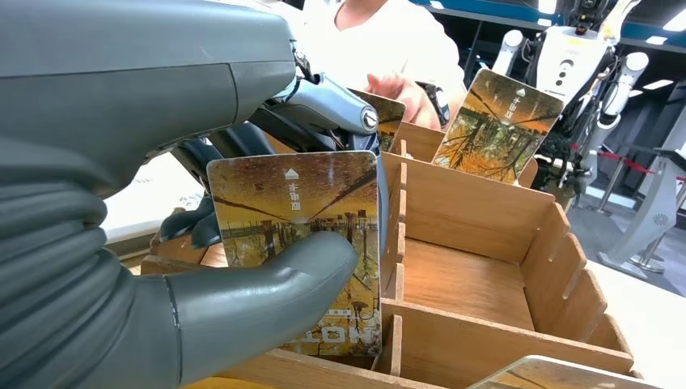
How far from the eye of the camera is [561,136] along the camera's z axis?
1.73 metres

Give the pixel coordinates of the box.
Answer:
(484,211)

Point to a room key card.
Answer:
(294, 211)
